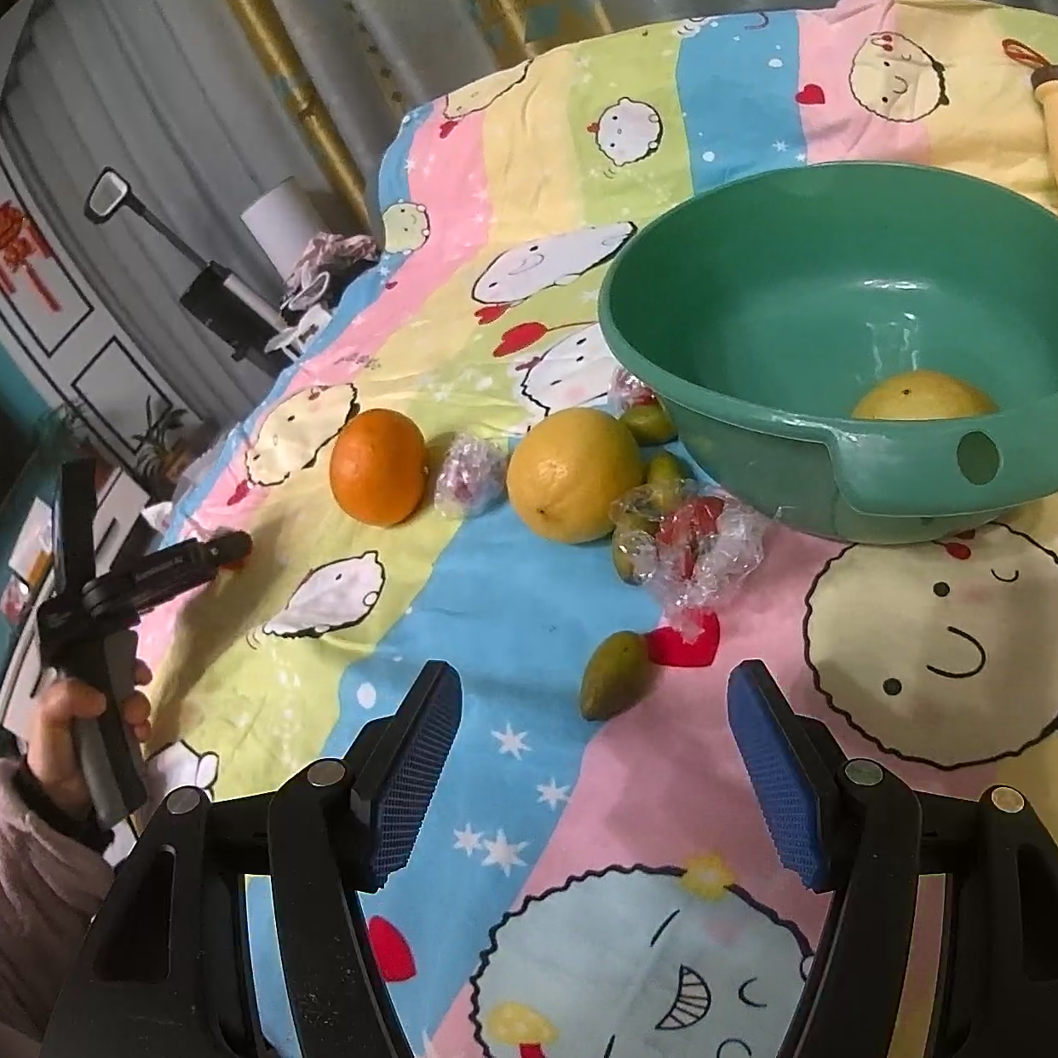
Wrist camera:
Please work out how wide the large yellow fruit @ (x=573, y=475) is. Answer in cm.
about 4.4 centimeters
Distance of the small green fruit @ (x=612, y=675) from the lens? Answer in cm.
about 15.9 centimeters
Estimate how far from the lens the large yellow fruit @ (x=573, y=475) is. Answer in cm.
about 18.9 centimeters
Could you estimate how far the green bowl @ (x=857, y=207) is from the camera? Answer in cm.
about 21.0 centimeters
